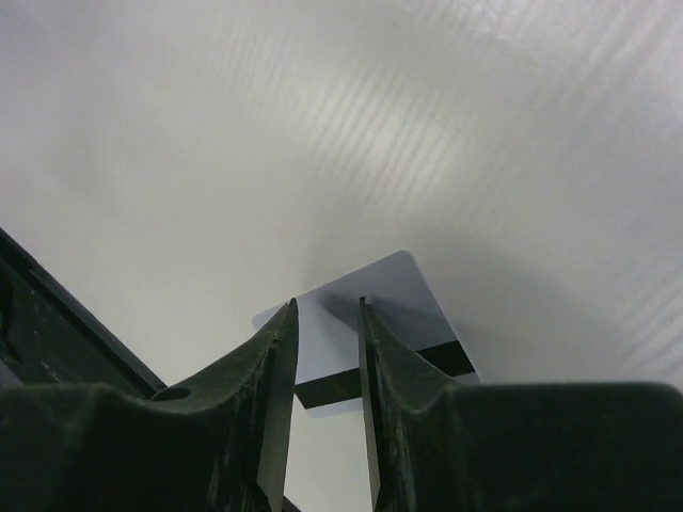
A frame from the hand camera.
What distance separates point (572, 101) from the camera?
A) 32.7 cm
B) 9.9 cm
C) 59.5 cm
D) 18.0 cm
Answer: B) 9.9 cm
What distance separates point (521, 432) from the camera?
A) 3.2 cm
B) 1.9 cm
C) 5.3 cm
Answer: A) 3.2 cm
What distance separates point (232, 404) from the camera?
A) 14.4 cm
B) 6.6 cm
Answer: B) 6.6 cm
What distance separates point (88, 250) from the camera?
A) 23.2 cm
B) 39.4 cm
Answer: A) 23.2 cm
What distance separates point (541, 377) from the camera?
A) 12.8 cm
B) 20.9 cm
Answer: A) 12.8 cm
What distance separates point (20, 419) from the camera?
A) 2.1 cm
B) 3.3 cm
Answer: B) 3.3 cm
